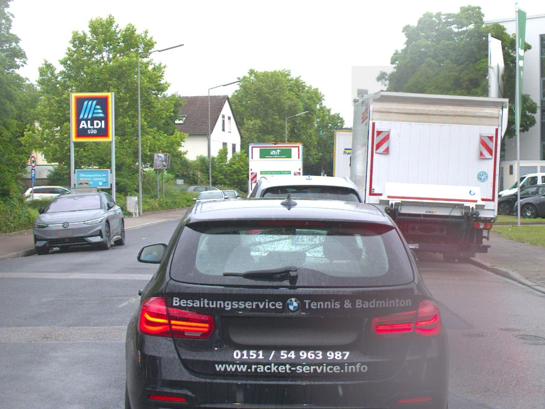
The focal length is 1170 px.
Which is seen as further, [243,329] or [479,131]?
[479,131]

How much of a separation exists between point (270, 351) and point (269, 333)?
10 cm

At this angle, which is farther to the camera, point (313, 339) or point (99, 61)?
point (99, 61)

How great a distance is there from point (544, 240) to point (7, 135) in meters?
16.4

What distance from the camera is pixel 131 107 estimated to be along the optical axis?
227 feet

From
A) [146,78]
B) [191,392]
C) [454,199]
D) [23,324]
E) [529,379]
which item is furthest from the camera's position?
[146,78]

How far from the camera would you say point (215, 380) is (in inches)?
222

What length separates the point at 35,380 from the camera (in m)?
9.05

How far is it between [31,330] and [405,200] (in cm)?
1098

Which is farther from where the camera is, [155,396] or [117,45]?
[117,45]

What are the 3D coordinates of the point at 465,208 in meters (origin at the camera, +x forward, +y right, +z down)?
(22.28, 3.69, 0.07)

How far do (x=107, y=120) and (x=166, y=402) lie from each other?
179 ft

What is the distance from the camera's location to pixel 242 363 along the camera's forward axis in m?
5.66

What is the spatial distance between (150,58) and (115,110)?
32.6 feet

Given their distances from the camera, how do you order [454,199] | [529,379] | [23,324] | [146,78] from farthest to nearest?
[146,78] > [454,199] > [23,324] > [529,379]

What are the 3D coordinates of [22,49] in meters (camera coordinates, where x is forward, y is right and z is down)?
(42.02, -8.98, -5.53)

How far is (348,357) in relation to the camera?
573cm

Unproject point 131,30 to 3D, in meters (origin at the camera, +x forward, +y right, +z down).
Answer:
(70.90, -8.52, -10.48)

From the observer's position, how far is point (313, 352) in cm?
567

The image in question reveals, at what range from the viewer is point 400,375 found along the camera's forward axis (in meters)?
5.69

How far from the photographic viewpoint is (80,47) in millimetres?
69786

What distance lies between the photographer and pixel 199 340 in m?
5.73

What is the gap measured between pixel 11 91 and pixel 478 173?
23.1m
